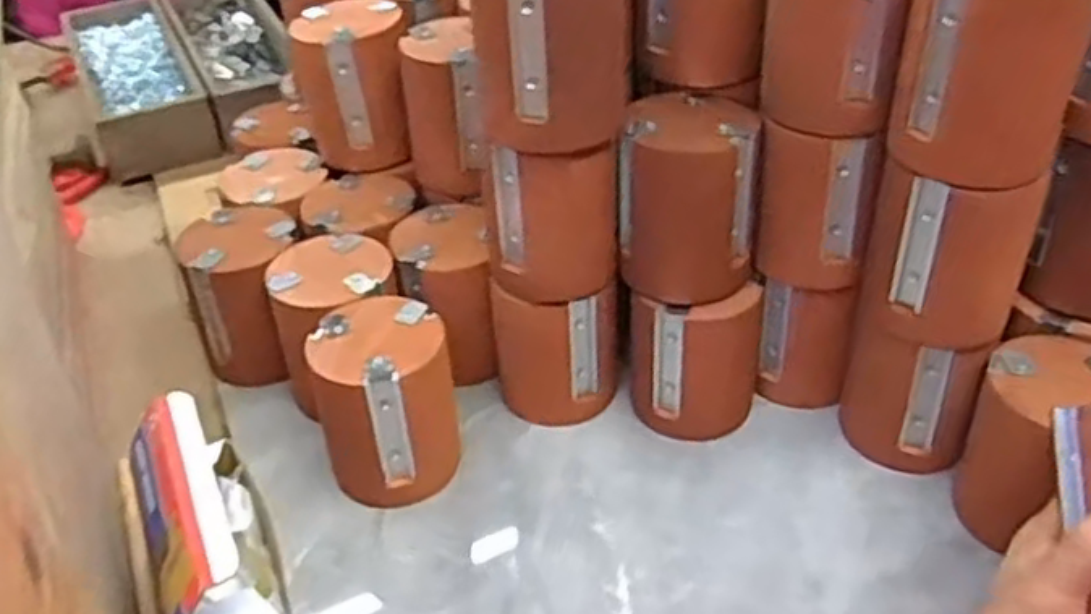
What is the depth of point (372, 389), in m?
0.560
